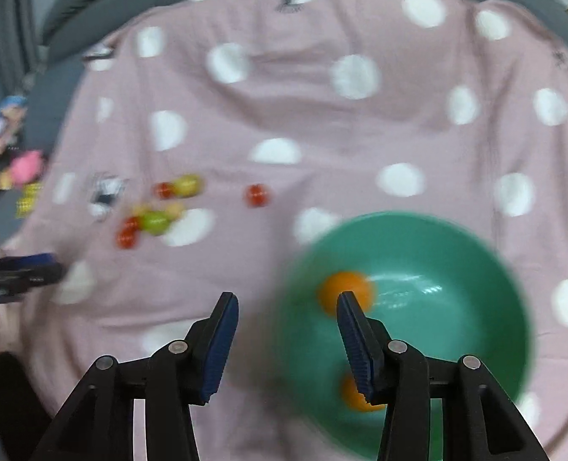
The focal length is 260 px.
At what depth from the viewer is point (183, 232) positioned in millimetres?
329

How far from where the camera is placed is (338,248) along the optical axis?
8.67 inches

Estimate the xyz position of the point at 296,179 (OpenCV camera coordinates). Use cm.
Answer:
(1.6, -7.0, 35.1)

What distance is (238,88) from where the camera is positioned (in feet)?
1.197

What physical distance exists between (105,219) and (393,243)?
0.371 meters

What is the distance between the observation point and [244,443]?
14.7cm

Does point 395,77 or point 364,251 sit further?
point 395,77

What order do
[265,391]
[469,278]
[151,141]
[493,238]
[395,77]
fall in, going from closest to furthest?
[265,391], [469,278], [493,238], [395,77], [151,141]

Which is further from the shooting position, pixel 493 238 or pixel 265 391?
pixel 493 238

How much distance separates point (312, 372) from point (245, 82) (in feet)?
1.303

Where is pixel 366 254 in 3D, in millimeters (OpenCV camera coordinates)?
(78, 23, 236)

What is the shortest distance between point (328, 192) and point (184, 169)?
0.230m

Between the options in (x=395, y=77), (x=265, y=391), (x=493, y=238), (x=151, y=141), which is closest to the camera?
(x=265, y=391)

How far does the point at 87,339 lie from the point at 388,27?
54.7 centimetres

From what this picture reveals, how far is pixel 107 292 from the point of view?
0.840 feet

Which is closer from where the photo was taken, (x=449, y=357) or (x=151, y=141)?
(x=449, y=357)

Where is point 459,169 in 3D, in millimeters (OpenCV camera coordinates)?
(284, -100, 345)

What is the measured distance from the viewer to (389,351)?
0.073 meters

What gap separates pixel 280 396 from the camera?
0.575 ft

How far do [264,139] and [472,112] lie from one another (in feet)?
1.204

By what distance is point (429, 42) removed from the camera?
0.271 metres

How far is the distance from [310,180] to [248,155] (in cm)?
12.3

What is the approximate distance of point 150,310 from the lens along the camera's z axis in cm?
24.2
